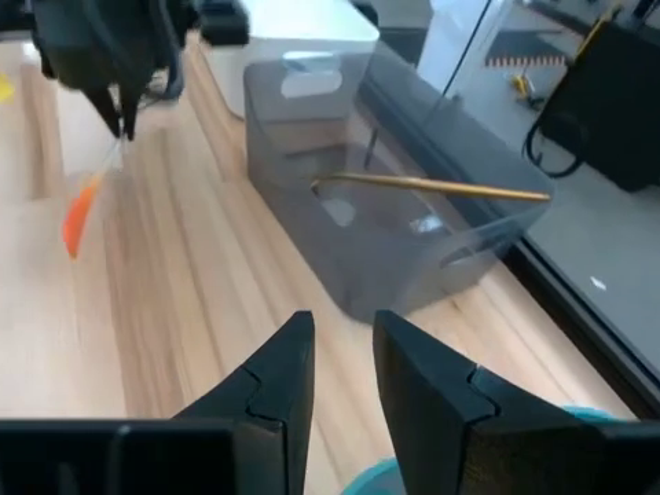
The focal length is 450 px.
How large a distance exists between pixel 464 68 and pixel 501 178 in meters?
1.897

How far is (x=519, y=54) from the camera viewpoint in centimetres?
290.1

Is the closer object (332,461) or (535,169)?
(332,461)

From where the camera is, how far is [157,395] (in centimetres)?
22.3

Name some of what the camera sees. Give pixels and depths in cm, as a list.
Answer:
- golden-tan fork [429, 184]: 30.6 cm

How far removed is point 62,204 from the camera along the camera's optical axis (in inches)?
11.75

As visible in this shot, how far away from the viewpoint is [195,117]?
40.1 centimetres

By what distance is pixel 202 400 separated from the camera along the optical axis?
0.062 m

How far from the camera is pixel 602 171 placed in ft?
6.619

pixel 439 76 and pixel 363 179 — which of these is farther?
pixel 439 76

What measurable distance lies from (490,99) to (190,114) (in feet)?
7.622

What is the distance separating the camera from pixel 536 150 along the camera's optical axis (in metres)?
2.064

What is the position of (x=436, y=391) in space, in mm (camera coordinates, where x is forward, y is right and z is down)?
(72, 17, 23)

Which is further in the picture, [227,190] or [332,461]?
[227,190]

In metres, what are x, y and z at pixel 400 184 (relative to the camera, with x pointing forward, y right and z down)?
(0.316, 0.049, -0.044)

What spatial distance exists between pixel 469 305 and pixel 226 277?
6.51 inches

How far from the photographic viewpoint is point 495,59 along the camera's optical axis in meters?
2.775

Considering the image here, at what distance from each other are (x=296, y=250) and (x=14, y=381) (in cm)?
17.9
